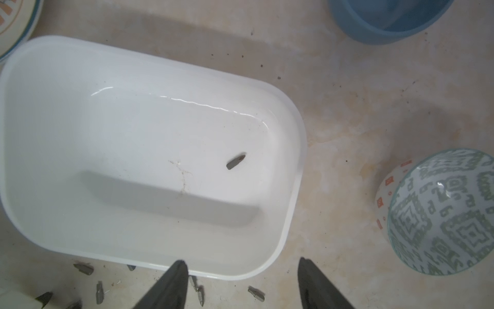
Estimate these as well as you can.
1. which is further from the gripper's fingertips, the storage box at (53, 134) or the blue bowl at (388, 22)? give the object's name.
The blue bowl.
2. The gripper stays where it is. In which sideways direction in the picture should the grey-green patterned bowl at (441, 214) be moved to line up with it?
Left.
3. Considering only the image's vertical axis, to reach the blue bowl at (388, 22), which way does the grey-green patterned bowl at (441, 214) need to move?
Up.
